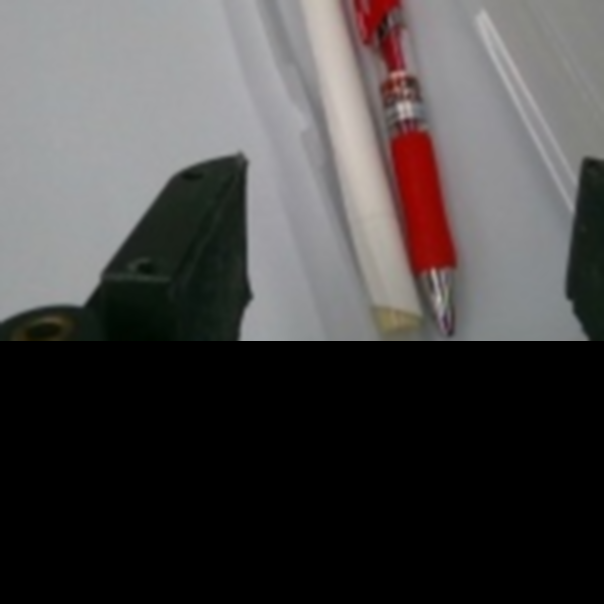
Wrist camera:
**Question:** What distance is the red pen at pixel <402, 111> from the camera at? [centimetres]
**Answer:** 19

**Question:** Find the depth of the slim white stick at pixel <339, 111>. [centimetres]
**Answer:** 20

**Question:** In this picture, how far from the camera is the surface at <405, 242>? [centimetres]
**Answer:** 18

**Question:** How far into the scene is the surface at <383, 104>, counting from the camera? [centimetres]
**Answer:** 20

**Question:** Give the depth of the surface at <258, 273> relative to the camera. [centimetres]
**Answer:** 19

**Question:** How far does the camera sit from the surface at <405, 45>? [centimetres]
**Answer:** 20

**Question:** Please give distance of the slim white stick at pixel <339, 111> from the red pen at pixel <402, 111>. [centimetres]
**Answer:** 2

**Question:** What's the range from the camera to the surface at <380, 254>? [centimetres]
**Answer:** 18

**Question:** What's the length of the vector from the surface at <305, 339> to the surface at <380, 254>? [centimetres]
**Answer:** 3

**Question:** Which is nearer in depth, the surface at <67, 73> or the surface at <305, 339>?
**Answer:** surface at <305, 339>

